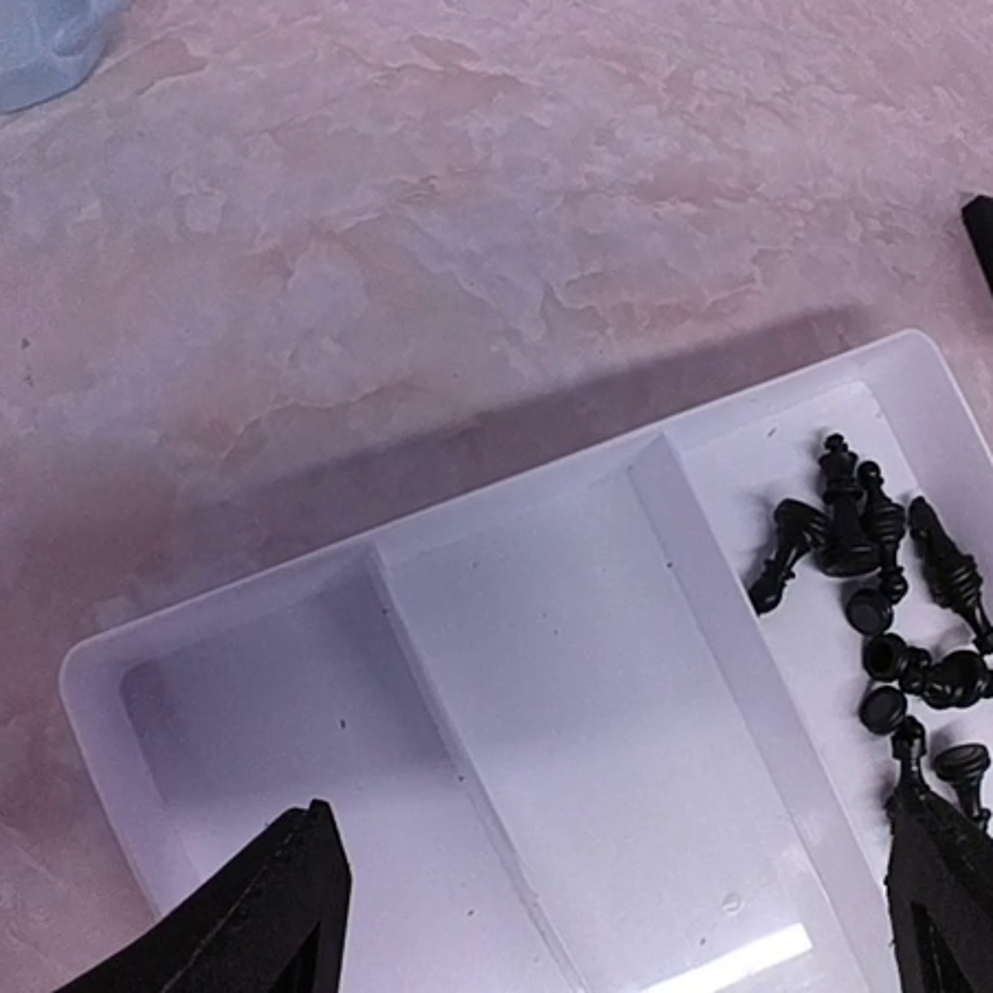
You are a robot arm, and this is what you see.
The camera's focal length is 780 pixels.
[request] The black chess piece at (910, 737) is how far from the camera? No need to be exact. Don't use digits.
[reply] twenty-two centimetres
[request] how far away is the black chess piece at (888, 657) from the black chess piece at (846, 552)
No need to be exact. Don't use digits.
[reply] four centimetres
